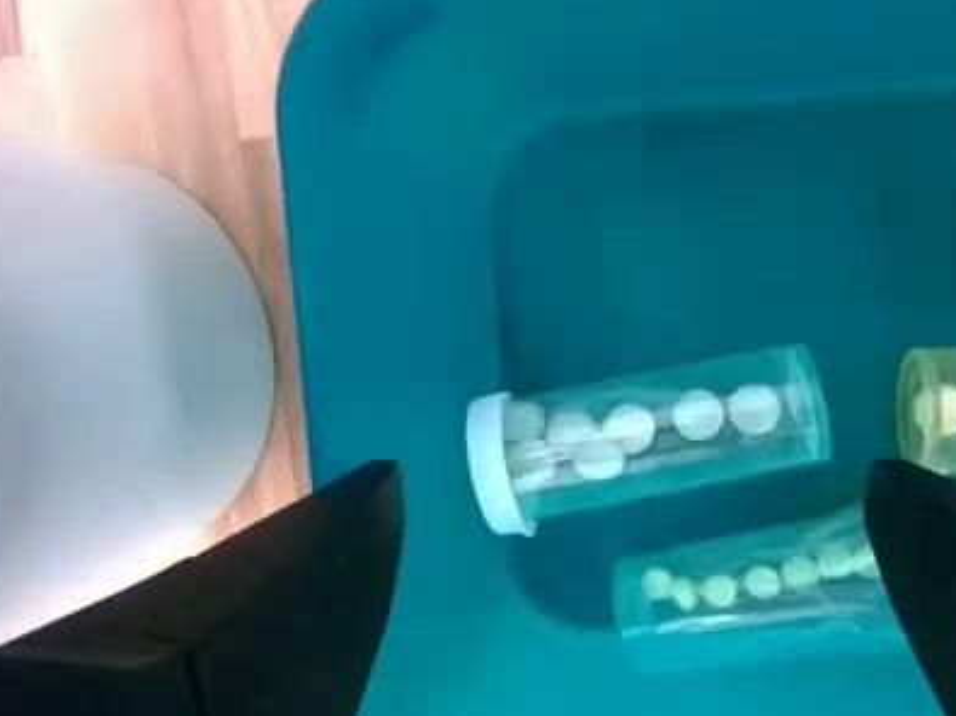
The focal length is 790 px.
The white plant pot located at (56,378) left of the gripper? yep
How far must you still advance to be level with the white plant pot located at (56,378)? 0.9 cm
